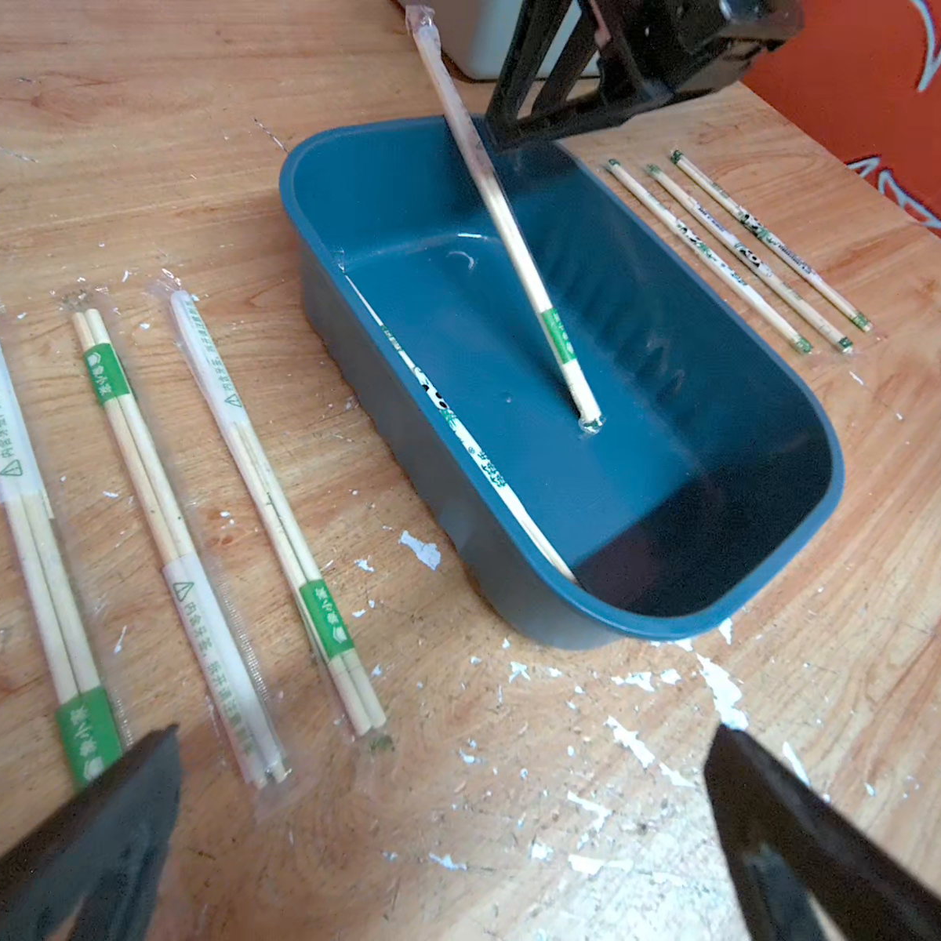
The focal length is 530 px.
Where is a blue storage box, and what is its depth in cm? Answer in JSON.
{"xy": [678, 504], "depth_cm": 25.9}
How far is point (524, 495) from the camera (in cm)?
23.9
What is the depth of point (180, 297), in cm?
24.4
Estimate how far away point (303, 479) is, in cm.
22.1
